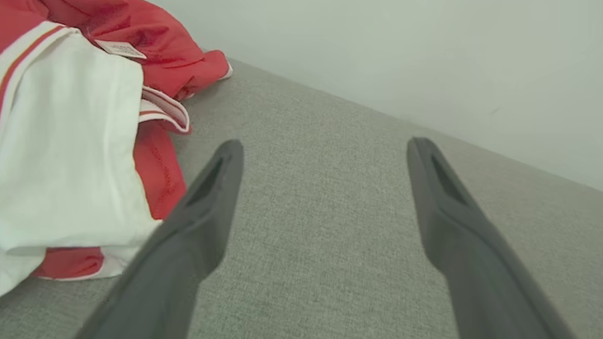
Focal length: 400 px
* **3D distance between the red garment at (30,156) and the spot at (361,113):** 33.7 centimeters.
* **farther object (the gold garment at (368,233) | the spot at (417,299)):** Not visible.
